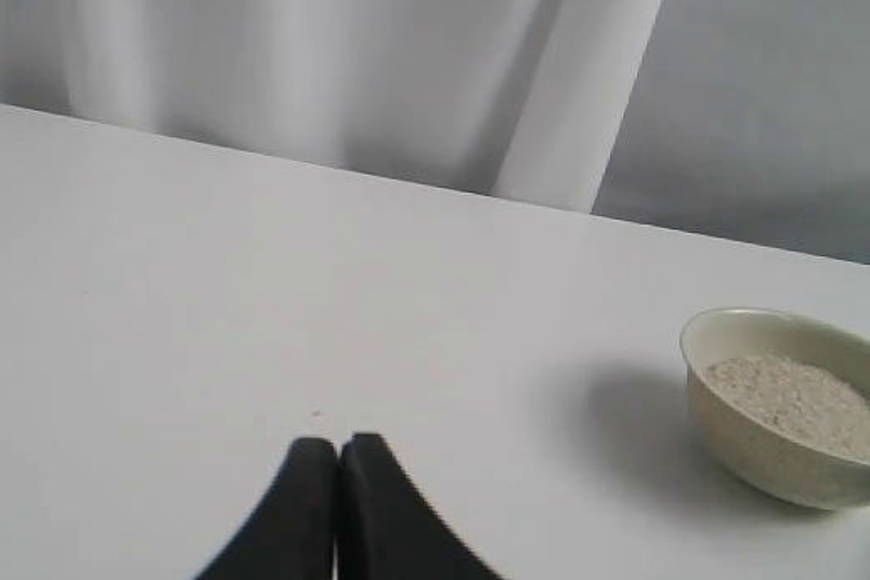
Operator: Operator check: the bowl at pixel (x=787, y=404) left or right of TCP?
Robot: The bowl at pixel (x=787, y=404)? right.
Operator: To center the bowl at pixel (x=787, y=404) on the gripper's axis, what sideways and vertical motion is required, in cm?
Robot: You'd move 22.6 cm right and 11.9 cm down.
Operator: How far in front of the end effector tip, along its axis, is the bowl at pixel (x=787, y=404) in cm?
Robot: 27.2 cm in the pointing direction.
